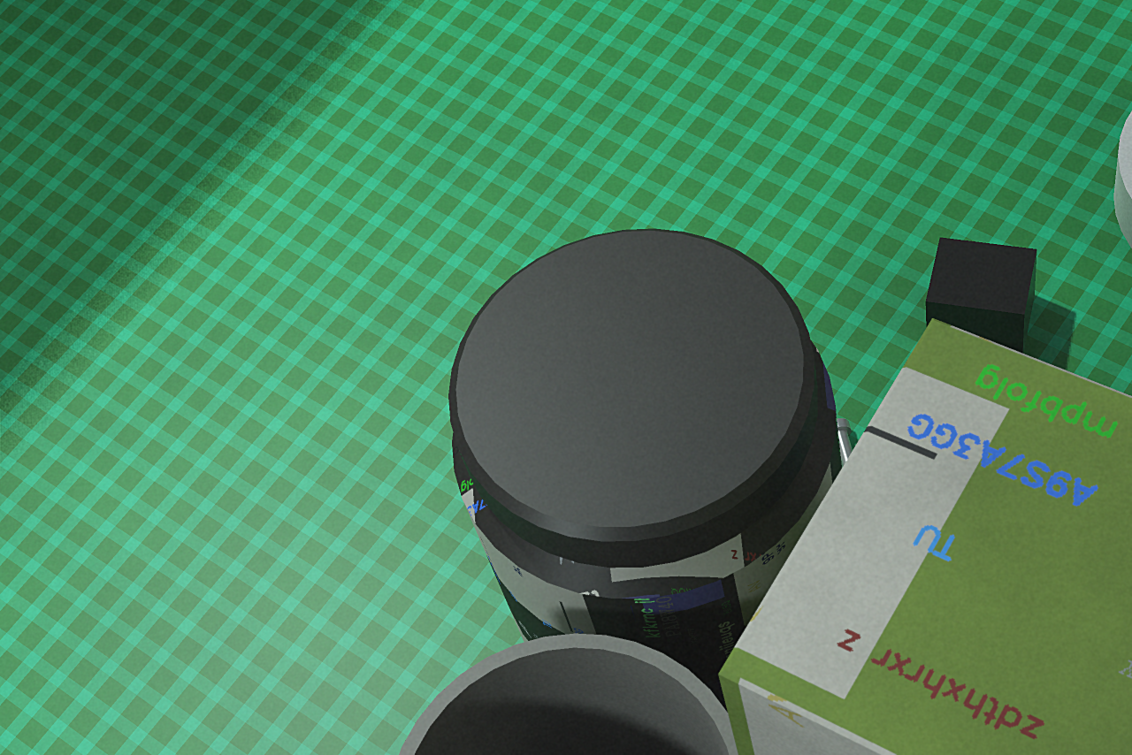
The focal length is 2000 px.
the jar at pixel (x=641, y=440) distance to camera	386mm
the block at pixel (x=983, y=290) ↔ the jar at pixel (x=641, y=440) distance	171mm
viewer distance to the block at pixel (x=983, y=290)	524mm
